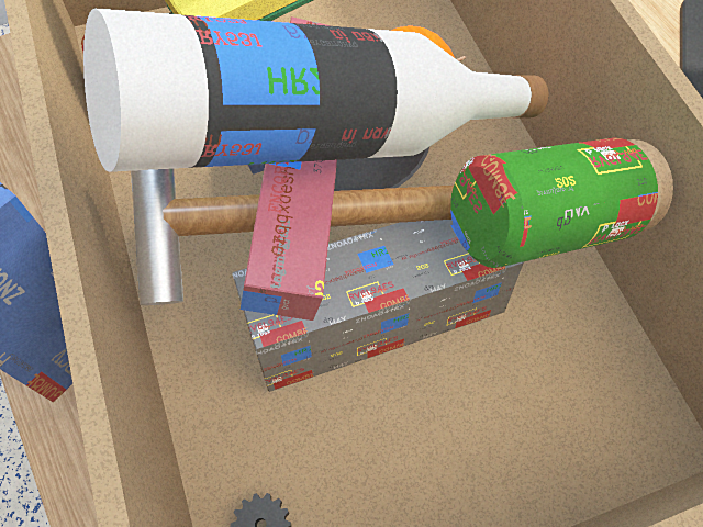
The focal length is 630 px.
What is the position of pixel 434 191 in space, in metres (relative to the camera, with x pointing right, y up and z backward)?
(0.058, 0.051, -0.445)

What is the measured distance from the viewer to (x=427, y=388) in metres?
0.482

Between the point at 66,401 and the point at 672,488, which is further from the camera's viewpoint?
the point at 66,401

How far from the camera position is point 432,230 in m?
0.460

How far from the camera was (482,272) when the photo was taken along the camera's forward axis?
1.440 feet

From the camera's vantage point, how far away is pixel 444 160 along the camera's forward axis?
574 millimetres

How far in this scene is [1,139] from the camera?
0.566 meters

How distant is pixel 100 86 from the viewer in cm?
30.4

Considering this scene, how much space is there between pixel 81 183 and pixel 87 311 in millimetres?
125

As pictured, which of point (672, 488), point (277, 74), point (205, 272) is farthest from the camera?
point (205, 272)

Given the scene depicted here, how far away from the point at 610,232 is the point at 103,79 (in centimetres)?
31.2

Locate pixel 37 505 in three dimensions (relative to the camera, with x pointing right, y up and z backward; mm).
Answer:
(-624, -482, -1257)

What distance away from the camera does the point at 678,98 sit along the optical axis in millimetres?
403

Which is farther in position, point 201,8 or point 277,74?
point 201,8

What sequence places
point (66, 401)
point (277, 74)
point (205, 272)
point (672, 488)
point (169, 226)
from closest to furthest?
point (277, 74) → point (169, 226) → point (672, 488) → point (66, 401) → point (205, 272)

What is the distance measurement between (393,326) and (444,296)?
0.042 m

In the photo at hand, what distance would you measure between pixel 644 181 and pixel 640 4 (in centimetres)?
37.4

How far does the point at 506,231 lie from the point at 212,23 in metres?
0.198

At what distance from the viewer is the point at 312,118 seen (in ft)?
1.082

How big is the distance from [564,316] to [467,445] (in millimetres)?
135

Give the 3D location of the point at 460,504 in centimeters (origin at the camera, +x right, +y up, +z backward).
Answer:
(7.7, -17.0, -44.6)

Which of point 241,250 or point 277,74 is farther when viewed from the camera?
point 241,250

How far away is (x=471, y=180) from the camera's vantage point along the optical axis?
15.53 inches
